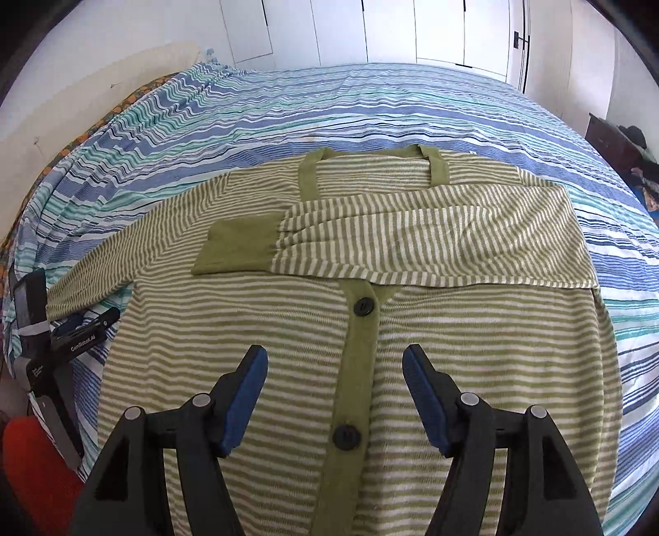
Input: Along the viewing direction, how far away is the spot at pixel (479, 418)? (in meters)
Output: 0.061 meters
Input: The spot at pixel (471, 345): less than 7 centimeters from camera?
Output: nope
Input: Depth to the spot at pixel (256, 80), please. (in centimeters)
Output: 88.8 centimeters
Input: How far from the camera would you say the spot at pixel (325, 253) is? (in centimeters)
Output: 19.8 centimeters
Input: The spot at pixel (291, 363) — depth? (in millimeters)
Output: 143 millimeters
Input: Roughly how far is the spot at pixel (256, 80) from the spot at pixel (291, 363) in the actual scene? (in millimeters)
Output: 1298 millimeters
